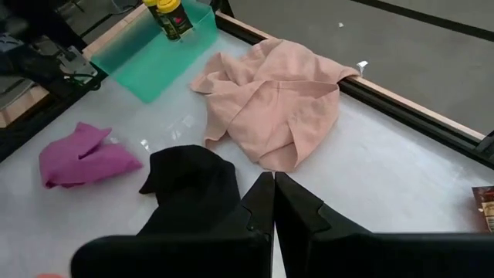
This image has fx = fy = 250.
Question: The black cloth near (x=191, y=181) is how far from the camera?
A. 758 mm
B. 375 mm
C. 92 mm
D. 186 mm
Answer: B.

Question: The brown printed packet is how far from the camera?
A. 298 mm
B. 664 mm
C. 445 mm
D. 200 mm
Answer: A.

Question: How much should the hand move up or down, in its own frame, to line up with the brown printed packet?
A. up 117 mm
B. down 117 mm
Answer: B.

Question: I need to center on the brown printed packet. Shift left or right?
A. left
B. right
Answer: B.

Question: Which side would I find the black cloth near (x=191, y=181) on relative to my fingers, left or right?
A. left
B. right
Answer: A.

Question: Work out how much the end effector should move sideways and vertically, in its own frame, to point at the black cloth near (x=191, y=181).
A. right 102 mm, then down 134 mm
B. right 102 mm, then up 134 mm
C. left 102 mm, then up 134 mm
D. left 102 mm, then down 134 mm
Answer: D.

